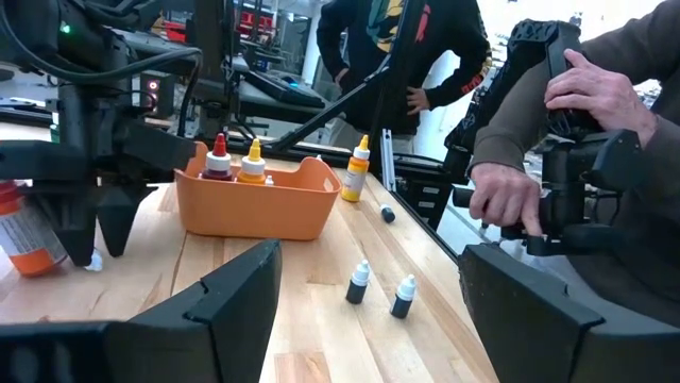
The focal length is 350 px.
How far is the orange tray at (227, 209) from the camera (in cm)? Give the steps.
Real span: about 18.7 cm
Edges: (177, 185), (331, 206)
Span in the image = sqrt((331 - 177)^2 + (206 - 185)^2) = 155 px
Distance = focal length * real span / span in the image = 350 * 18.7 / 155 = 42.2 cm
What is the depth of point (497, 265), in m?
0.086
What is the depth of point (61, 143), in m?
0.285
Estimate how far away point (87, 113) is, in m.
0.289
